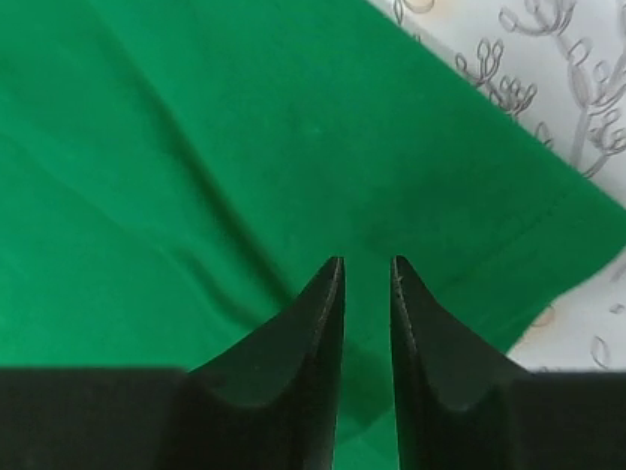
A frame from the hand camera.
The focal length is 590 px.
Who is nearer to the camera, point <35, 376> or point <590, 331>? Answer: Point <35, 376> is closer.
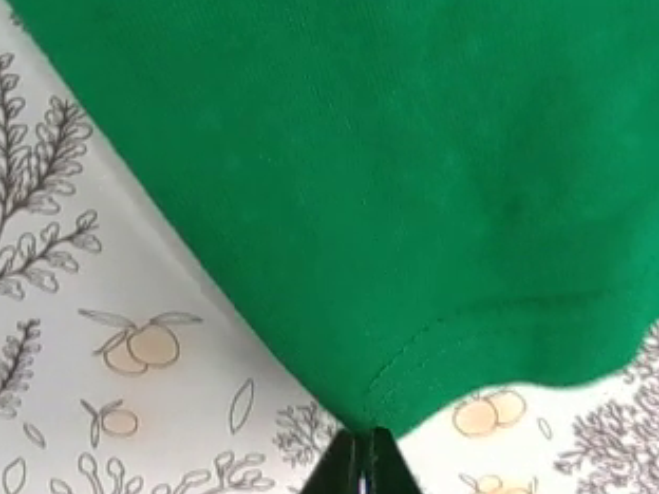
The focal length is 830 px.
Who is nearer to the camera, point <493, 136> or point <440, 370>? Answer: Point <493, 136> is closer.
